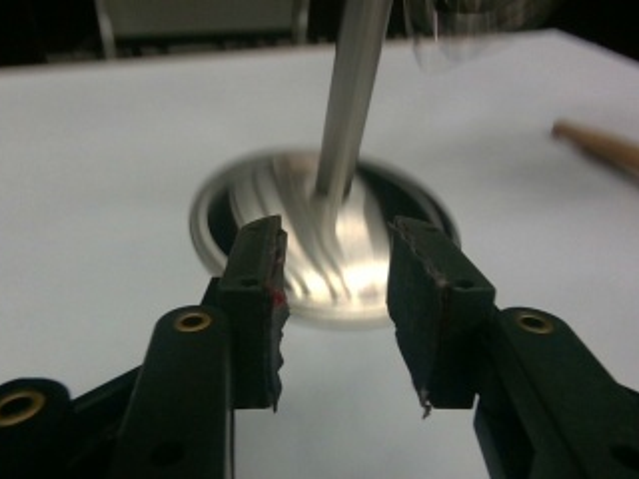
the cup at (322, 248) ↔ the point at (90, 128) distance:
18.5 cm
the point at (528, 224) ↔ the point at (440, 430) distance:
15.4 cm
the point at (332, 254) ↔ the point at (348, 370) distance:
6.0 cm
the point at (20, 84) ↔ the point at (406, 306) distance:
35.7 cm
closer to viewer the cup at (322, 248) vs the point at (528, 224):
the cup at (322, 248)
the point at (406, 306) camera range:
8.7 cm
